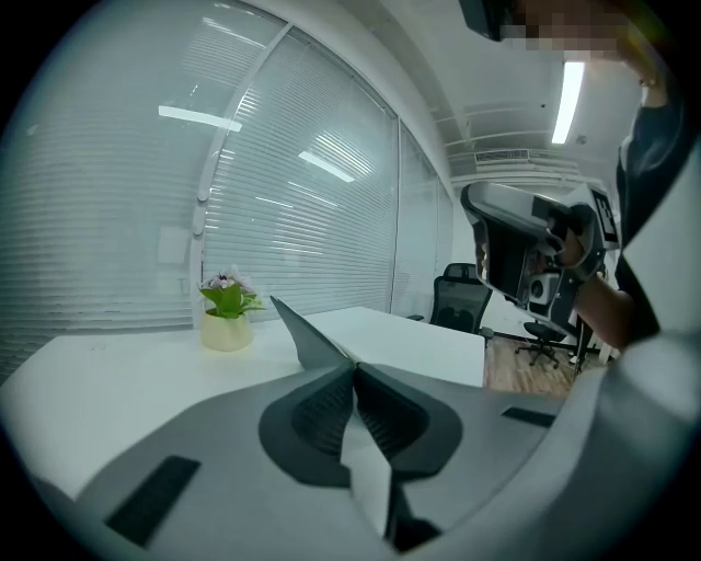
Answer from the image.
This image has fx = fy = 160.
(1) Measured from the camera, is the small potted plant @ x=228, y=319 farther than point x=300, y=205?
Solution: no
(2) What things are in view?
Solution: A potted plant on a white table, office chairs, window blinds, gripper jaws holding a thin flat piece, and a person holding a grey and black device.
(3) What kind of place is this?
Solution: an office-like room
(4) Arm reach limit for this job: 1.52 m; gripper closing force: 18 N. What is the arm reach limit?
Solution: The arm reach limit is 1.52 m.
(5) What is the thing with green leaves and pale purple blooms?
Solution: a flowering potted plant
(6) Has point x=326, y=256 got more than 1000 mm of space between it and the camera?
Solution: no
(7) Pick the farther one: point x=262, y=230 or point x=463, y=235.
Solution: point x=463, y=235
